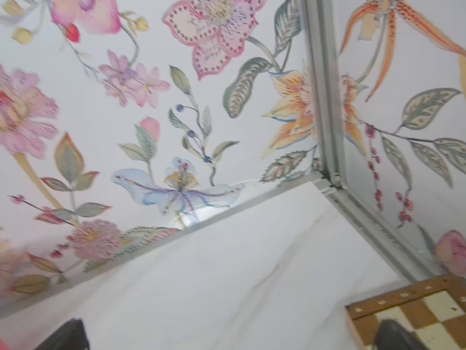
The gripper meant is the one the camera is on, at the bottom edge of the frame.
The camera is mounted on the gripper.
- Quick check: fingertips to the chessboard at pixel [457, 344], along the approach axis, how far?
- 0.115 m
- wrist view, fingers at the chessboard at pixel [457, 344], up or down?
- down
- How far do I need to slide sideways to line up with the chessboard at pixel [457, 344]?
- 0.208 m to the right
